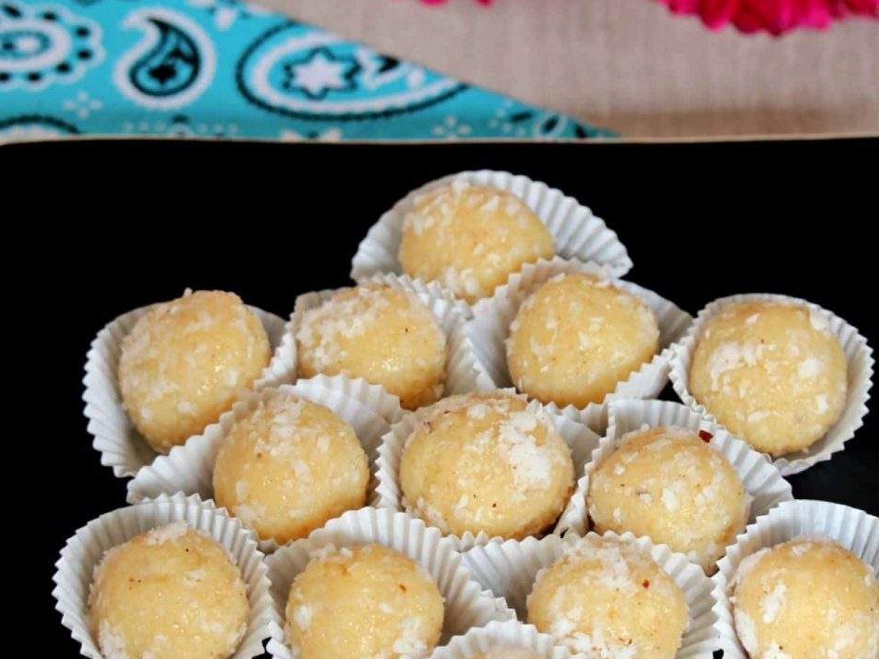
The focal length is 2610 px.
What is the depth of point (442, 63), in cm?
61.7
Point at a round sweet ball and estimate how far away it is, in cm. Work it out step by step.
Position in the image: (486, 467)
Edge pixels: (400, 459), (573, 476)
Span in the image = √((573 - 400)² + (476 - 459)²) = 174 px
True span ≈ 3.3 cm
Depth = focal length × true span / span in the image = 2610 × 3.3 / 174 = 49.5 cm
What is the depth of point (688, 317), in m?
0.53
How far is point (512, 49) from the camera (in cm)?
62.0
